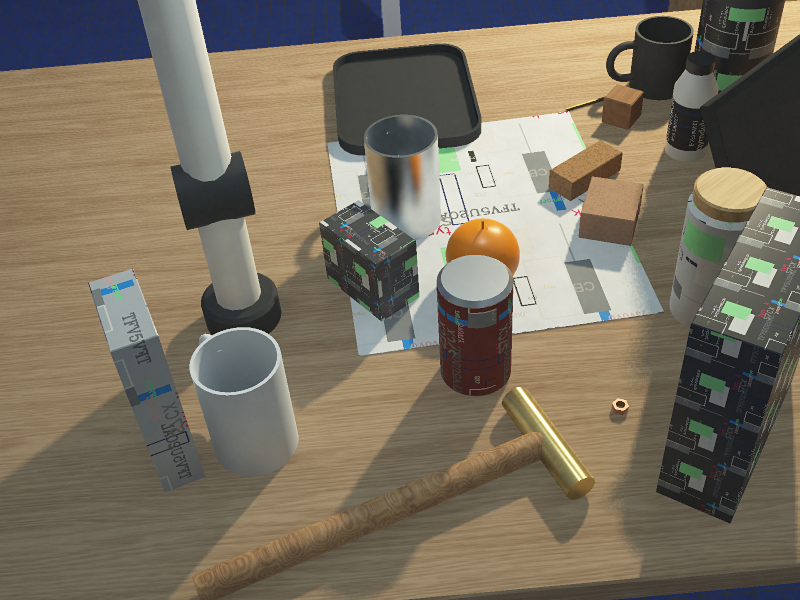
Tell me the distance from the viewpoint to the spot at pixel x=759, y=437.

74.1cm

Tell me the distance from the viewpoint to the mug at x=655, y=57.

119.3cm

Tell me the distance from the viewpoint to the box at x=737, y=363.

67.9cm

Tell me the distance from the viewpoint to the can at x=475, y=324.

83.4cm

Tell me the distance from the viewpoint to the spot at pixel x=135, y=268.

106.2cm

Tell me the distance from the viewpoint to the spot at pixel x=767, y=47.

111.3cm

How far does the spot at pixel x=732, y=162 lie from the point of view of this shot?

91.4cm

